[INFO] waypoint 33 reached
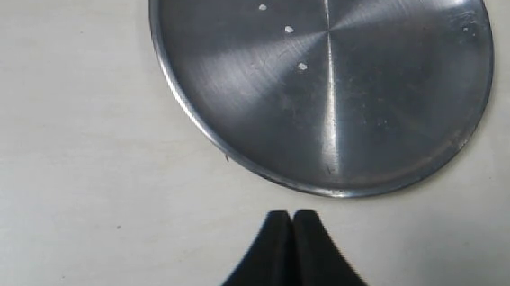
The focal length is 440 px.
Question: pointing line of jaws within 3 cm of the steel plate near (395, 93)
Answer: no

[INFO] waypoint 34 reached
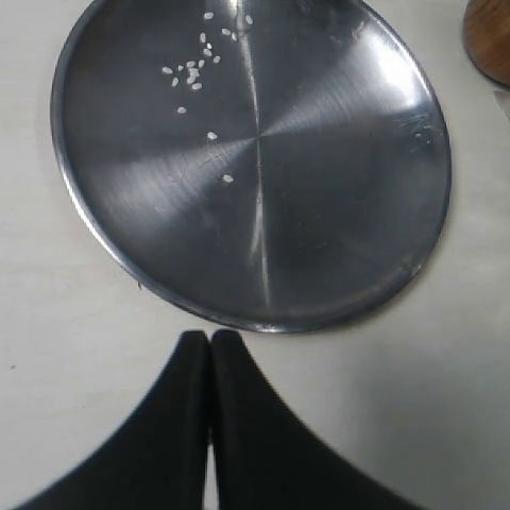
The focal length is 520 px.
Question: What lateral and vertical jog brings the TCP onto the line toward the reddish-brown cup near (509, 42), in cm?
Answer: right by 16.2 cm and up by 6.8 cm

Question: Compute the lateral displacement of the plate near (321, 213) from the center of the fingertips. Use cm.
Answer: right by 5.7 cm

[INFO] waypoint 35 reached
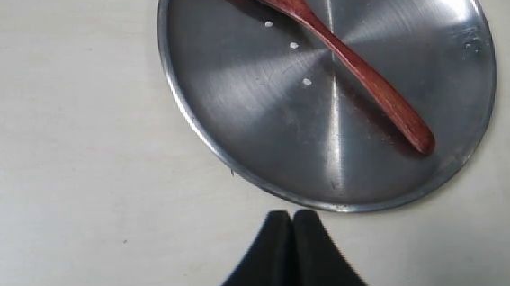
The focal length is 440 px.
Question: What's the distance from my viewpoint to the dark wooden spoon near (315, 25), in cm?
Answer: 25.1 cm

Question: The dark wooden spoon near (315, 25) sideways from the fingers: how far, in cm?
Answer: right by 1.5 cm

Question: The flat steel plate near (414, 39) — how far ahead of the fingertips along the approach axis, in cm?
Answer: 17.9 cm

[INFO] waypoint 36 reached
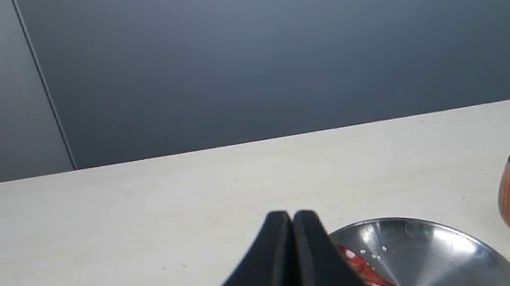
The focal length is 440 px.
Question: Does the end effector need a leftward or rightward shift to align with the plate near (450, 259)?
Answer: right

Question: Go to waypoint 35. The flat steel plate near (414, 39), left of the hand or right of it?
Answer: right

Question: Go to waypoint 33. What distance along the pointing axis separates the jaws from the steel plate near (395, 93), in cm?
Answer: 14.8 cm

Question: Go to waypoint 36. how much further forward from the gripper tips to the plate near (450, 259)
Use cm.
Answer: 26.1 cm

